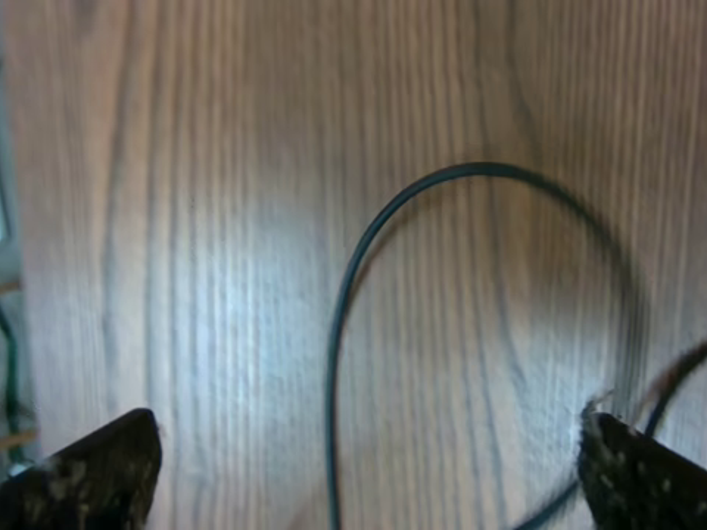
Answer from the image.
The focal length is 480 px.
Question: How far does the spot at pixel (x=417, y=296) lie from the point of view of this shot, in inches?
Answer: 8.1

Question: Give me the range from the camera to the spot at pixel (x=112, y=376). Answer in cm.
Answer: 26.3

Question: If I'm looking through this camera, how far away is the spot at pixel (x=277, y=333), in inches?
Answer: 9.0

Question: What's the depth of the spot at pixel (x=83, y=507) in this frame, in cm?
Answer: 7.3

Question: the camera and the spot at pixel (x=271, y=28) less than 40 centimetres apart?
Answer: Yes

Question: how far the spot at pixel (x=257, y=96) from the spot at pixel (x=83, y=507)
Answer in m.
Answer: 0.187

